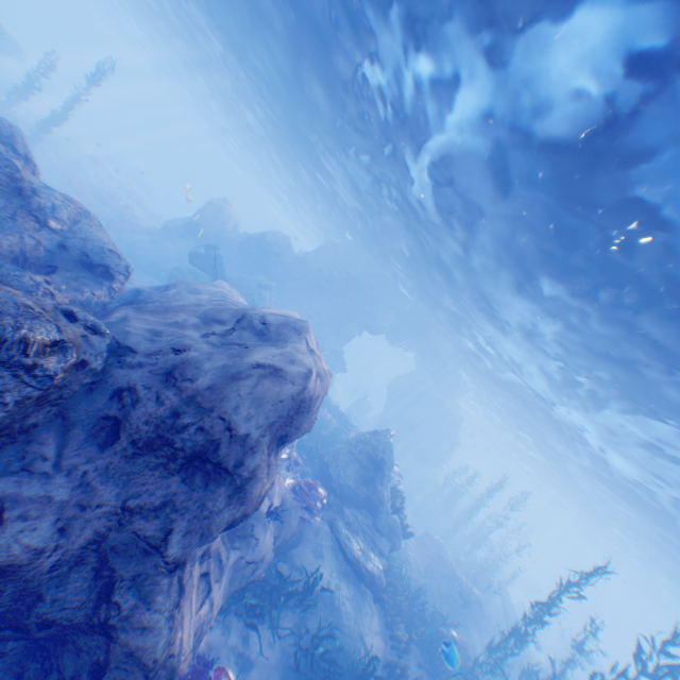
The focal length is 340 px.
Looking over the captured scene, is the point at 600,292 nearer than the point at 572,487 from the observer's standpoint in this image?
Yes

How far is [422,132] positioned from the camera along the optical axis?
1138cm

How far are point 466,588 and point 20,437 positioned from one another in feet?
65.3

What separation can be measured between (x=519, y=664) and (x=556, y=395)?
15728mm

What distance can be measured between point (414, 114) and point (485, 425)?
4902cm

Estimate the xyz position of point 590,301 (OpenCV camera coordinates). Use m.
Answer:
(8.06, -1.25, 10.95)

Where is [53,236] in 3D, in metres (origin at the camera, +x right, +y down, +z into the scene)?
(-6.10, -2.21, 7.24)

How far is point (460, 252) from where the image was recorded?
51.3ft

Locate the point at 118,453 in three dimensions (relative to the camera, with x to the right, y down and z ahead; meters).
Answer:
(-2.98, 1.52, 4.57)

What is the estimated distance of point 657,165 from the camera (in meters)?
6.49

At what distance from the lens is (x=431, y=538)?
20.2 m

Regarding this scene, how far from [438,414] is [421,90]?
1261 inches

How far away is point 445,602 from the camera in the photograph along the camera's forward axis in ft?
60.1

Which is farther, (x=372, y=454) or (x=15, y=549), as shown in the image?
(x=372, y=454)

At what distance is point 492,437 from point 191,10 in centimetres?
5912

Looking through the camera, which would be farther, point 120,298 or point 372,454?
point 372,454

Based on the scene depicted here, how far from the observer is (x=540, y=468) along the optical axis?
40.7m

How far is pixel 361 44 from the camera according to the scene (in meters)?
10.5

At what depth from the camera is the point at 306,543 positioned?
1110 cm

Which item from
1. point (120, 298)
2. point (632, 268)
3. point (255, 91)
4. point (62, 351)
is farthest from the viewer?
point (255, 91)

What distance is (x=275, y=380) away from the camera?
5.44m

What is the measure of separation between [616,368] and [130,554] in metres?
15.4

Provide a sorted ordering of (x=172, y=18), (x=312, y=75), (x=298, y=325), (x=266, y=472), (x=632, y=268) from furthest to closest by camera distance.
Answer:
(x=172, y=18), (x=312, y=75), (x=632, y=268), (x=298, y=325), (x=266, y=472)
